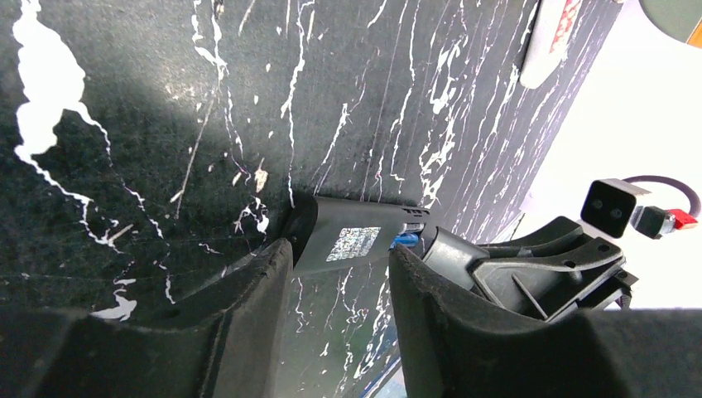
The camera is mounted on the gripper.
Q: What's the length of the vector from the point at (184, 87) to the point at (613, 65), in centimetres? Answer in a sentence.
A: It's about 76.9 centimetres.
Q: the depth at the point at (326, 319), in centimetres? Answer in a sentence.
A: It's 24.4 centimetres away.
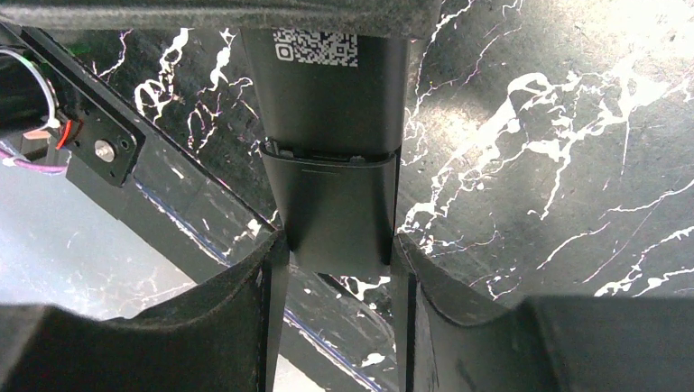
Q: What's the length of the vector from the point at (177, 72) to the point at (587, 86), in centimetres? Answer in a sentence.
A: It's about 26.5 centimetres.
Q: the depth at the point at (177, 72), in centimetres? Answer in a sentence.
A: It's 28.6 centimetres away.
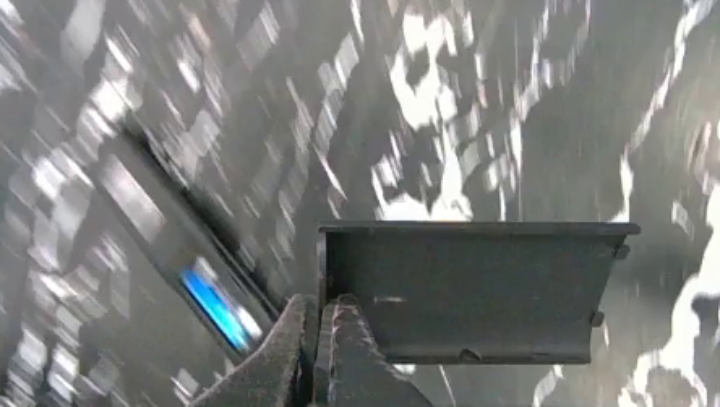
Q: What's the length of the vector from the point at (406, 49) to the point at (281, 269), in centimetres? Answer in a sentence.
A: It's about 11.7 centimetres.
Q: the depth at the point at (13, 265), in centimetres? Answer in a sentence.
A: It's 45.0 centimetres away.
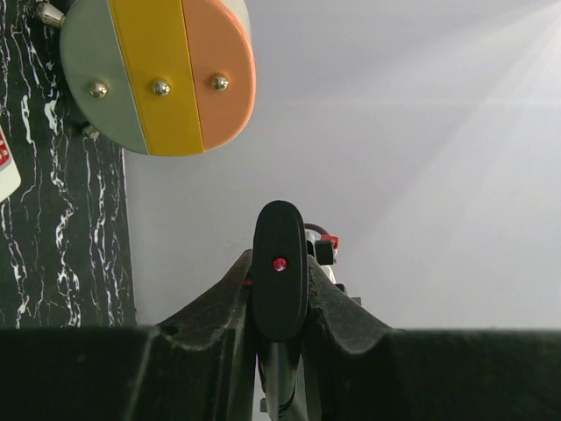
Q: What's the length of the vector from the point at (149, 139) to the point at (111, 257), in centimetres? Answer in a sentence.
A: It's about 23.1 centimetres.
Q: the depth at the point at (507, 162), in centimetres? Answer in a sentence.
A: It's 78.9 centimetres away.
